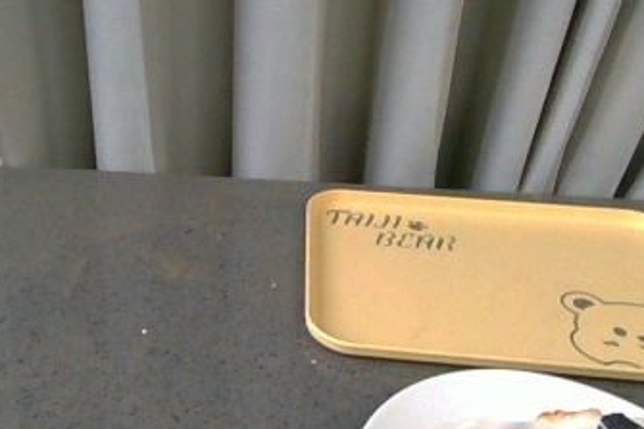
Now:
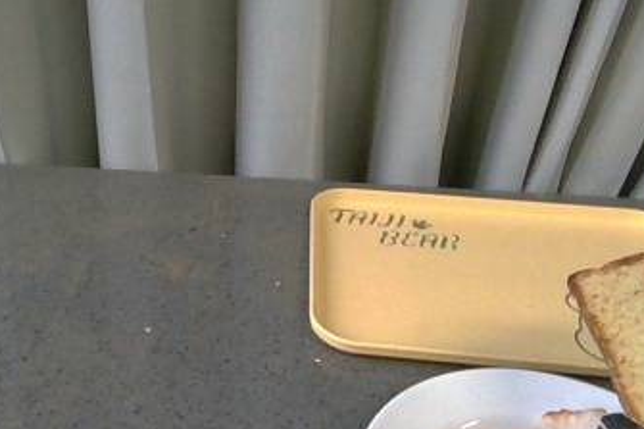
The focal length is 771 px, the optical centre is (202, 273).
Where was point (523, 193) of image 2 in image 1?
[520, 194]
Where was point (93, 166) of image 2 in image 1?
[89, 168]
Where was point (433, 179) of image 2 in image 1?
[429, 180]
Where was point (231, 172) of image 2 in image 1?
[228, 173]
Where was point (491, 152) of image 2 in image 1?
[487, 152]
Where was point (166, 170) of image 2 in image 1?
[163, 171]
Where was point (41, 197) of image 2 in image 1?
[37, 198]
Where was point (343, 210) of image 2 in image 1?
[339, 211]
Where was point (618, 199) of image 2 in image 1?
[614, 199]
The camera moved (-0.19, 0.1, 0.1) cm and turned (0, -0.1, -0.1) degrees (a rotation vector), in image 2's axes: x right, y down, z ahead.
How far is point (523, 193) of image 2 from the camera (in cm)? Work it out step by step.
Match in image 1: (520, 194)
Lens distortion: small
With the camera's turn undone = (520, 194) rotated by (0, 0.1, 0.1) degrees = (522, 194)
Shift in x = 522 - 523 = -1 px, too small to triangulate
Depth ≈ 70.2 cm
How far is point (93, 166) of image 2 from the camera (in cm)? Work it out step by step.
Match in image 1: (89, 168)
Lens distortion: small
With the camera's turn undone = (89, 168) rotated by (0, 0.1, 0.1) degrees = (91, 168)
Shift in x = 91 - 93 = -2 px, too small to triangulate
Depth ≈ 77.8 cm
